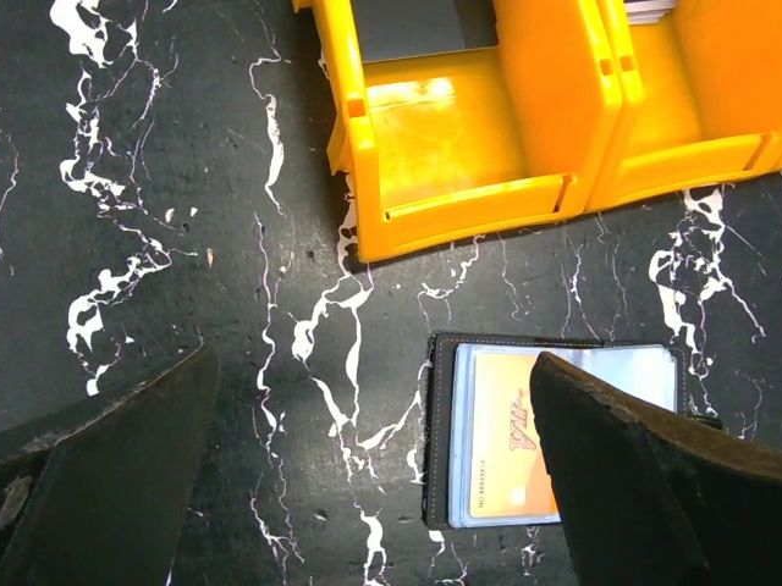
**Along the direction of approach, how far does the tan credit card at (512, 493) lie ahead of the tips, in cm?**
1.7 centimetres

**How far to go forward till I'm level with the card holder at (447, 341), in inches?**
3.3 inches

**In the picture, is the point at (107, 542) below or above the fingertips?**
below

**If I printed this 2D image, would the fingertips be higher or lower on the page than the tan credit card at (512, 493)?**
higher

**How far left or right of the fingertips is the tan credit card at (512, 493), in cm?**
7.3 centimetres right

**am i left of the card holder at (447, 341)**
yes

